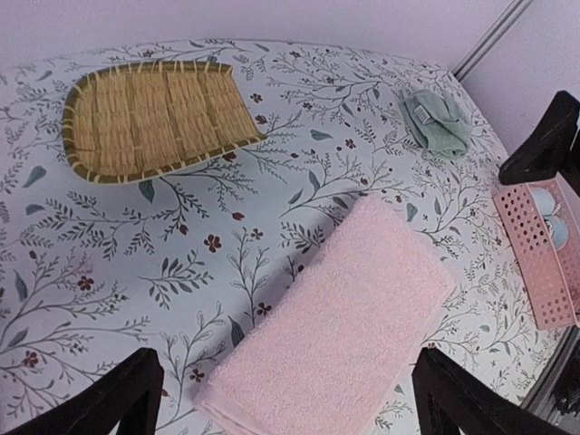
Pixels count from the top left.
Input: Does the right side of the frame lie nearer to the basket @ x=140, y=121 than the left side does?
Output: No
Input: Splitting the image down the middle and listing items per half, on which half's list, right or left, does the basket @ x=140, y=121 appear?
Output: Left
